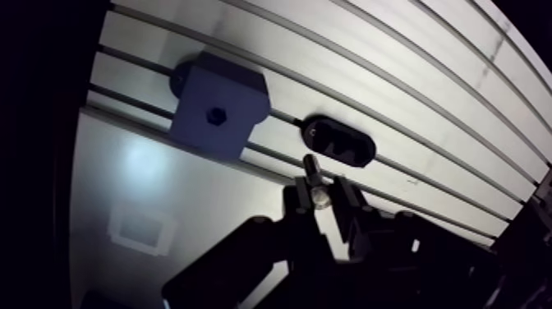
<question>Can you tell how far point (113,54) is from the camera? Give it in cm. Use a full sentence.</question>
<answer>From where the picture was taken, point (113,54) is about 32.1 centimetres away.</answer>
<question>Is the blue block seen at (193,131) at less than 20 centimetres from the camera?</question>
<answer>nope</answer>
<question>Give me the range from the camera to point (131,76). Give it in cm. Use a full sentence.</question>
<answer>The distance between the camera and point (131,76) comes out to 33.2 centimetres.</answer>
<question>Is point (204,208) nearer to the camera than point (310,161), or the other way round? Use a full sentence.</question>
<answer>Point (310,161) and point (204,208) differ in depth, and the closer of them is point (310,161).</answer>
<question>Kindly provide the distance between point (135,91) and the blue block seen at (193,131). Give it in cm. Use a full sentence.</question>
<answer>A straight line from point (135,91) to the blue block seen at (193,131) would be 10.8 centimetres long.</answer>
